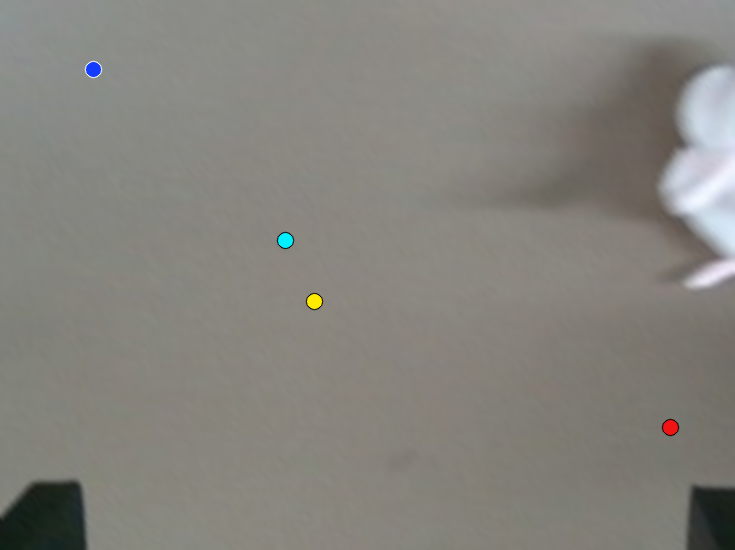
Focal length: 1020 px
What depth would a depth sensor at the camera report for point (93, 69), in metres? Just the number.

0.63

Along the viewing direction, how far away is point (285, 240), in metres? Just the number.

0.66

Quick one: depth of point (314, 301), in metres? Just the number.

0.67

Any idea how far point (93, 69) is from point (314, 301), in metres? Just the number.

0.20

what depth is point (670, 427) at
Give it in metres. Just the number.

0.69

